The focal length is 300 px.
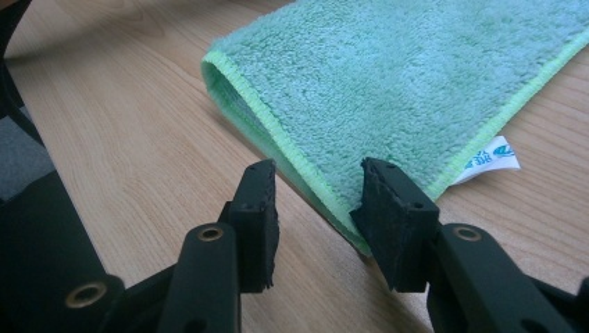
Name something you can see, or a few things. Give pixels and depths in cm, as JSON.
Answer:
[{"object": "little white tag", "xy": [495, 158], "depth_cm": 10.9}]

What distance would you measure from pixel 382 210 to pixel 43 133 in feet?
0.66

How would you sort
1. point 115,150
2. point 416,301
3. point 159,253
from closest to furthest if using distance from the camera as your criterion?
1. point 416,301
2. point 159,253
3. point 115,150

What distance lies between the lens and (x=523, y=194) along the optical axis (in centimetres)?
10.4

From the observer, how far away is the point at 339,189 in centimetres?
11.6

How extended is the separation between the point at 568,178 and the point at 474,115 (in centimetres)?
3.8

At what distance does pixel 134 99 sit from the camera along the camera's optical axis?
0.18 meters

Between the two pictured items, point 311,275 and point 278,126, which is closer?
point 311,275

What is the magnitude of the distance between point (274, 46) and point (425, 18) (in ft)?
0.27

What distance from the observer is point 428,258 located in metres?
0.07

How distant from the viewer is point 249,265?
74 millimetres

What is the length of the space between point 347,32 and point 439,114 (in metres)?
0.06

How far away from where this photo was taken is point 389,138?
126mm

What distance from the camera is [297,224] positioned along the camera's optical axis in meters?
0.12

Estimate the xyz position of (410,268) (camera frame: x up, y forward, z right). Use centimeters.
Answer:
(-2.4, 7.2, 2.8)

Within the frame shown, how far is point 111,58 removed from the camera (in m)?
0.21

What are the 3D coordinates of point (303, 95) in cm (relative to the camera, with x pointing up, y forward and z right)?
(3.2, 13.5, 0.5)

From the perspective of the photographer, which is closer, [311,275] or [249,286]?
[249,286]
